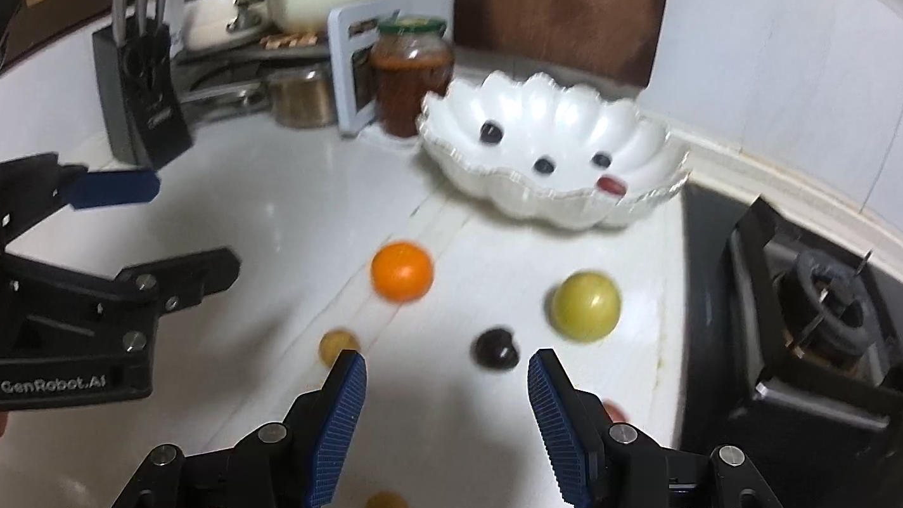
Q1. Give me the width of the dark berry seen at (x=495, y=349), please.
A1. roughly 27mm

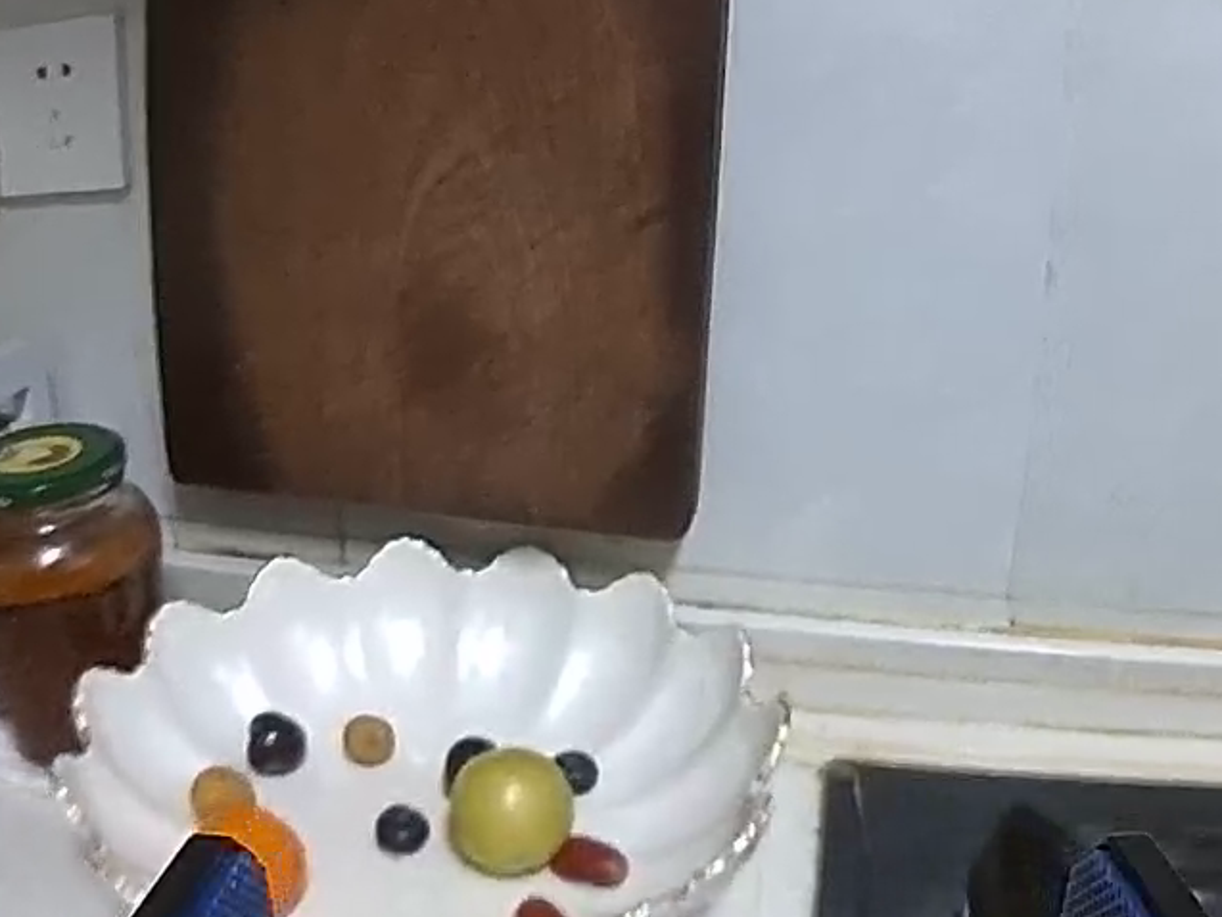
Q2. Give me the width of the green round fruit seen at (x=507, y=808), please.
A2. roughly 47mm

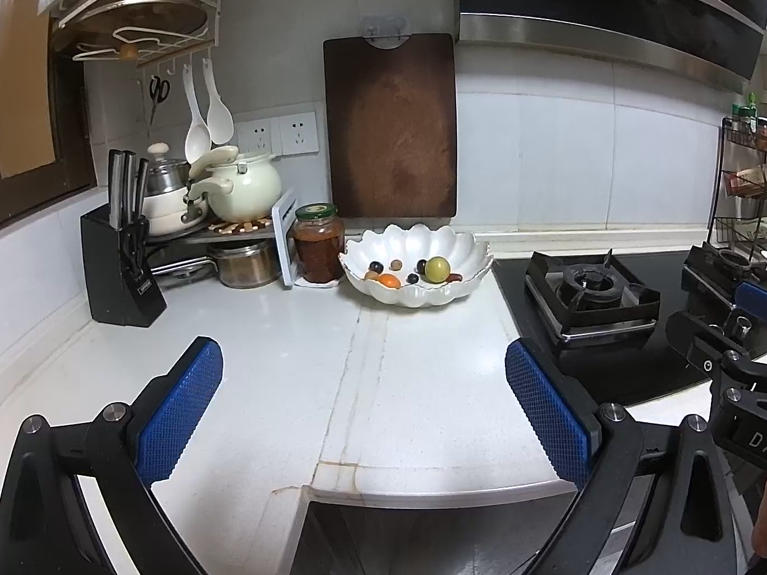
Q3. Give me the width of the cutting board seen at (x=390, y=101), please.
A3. roughly 263mm

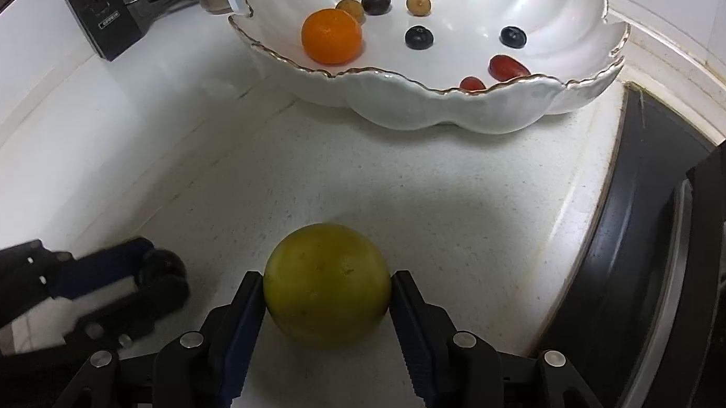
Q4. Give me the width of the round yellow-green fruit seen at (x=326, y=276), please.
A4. roughly 44mm

